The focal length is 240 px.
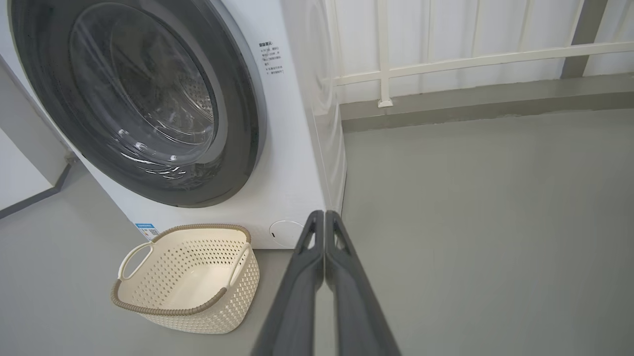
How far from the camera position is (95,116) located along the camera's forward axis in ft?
1.59

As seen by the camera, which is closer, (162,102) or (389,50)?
(162,102)

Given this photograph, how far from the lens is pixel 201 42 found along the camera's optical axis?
1.102ft

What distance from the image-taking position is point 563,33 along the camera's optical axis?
0.89 meters

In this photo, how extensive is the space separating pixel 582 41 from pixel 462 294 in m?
1.14

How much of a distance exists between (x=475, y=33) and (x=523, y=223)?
77.5cm

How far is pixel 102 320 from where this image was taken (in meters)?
0.58

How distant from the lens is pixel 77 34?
394 mm

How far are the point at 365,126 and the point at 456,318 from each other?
2.617ft

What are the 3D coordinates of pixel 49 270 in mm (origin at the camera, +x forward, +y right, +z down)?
(754, -875, 311)

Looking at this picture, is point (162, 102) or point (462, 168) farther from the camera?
point (462, 168)

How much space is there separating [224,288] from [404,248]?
39.4 cm

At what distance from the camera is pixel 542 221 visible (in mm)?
541

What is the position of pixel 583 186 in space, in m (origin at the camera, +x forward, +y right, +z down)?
(0.593, 0.687, 0.025)

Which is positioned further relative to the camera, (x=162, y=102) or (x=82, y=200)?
(x=82, y=200)

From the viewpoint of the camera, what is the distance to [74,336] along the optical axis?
0.55 metres

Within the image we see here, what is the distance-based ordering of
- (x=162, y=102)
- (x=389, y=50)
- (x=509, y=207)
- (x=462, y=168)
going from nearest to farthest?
(x=162, y=102) < (x=509, y=207) < (x=462, y=168) < (x=389, y=50)

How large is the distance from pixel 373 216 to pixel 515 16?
0.96 metres

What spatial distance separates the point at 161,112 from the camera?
496mm

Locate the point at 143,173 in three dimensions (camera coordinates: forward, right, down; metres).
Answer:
(0.512, -0.365, -0.005)

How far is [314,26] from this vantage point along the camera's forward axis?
1.542 feet

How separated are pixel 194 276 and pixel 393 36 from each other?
109.0 cm

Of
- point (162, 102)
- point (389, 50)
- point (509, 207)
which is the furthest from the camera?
point (389, 50)
